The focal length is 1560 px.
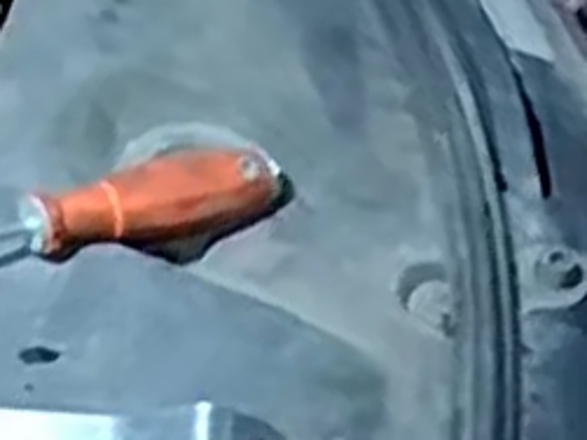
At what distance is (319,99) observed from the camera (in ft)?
2.479

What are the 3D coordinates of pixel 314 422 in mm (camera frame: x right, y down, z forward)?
(8, 80, 611)

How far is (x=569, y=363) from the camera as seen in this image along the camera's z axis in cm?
69.5

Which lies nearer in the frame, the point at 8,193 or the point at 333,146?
the point at 8,193

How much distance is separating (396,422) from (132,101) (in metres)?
0.201

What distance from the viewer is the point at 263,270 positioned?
2.218 ft

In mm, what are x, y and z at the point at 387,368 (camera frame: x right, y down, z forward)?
(40, 63, 662)

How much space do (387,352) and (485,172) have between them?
0.413 ft

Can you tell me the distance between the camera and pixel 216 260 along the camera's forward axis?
0.674 metres

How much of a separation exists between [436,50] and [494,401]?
204 millimetres

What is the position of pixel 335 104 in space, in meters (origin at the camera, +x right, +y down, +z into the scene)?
(0.020, -0.056, 0.755)

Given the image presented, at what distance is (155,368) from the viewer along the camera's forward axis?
611mm

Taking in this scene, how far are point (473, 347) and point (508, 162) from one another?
13.1cm

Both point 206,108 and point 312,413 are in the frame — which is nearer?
point 312,413

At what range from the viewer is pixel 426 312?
0.692m

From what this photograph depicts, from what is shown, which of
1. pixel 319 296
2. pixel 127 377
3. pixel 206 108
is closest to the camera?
pixel 127 377

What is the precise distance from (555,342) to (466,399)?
7.3 centimetres

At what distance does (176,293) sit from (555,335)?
0.584 feet

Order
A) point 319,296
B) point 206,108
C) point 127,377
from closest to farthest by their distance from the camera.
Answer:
point 127,377
point 319,296
point 206,108

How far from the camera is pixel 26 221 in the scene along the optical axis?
64.2cm

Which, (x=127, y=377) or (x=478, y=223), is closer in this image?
(x=127, y=377)

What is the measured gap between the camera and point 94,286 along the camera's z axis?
64.0 cm

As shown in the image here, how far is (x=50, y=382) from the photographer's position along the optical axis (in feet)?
1.979
